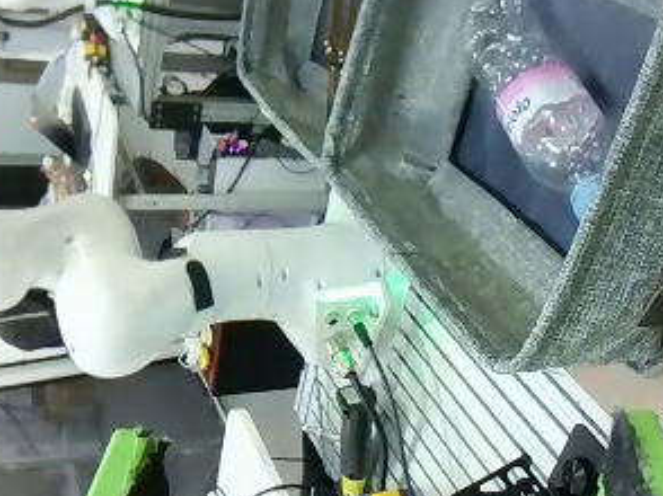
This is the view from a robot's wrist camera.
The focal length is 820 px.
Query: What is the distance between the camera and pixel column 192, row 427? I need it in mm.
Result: About 3731 mm.
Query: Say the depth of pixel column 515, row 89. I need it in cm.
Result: 50.4 cm.
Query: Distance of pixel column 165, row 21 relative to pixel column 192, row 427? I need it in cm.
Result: The distance is about 219.1 cm.
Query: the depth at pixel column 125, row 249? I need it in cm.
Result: Pixel column 125, row 249 sits about 89.3 cm away.
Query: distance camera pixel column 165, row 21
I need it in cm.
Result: Estimated at 208.7 cm.
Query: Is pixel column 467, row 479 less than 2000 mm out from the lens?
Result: Yes
